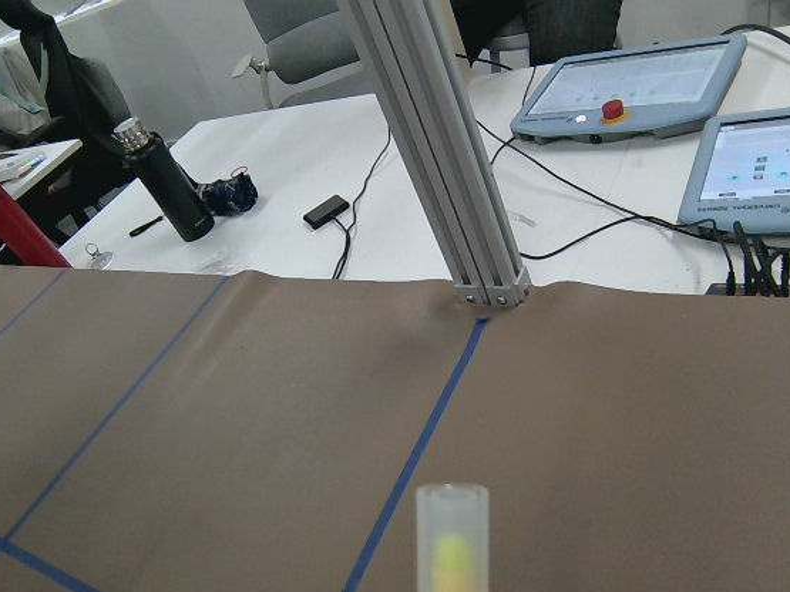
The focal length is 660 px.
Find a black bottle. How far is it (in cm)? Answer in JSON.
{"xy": [150, 160], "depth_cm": 113.4}
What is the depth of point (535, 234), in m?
0.863
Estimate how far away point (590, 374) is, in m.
0.528
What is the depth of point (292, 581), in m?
0.499
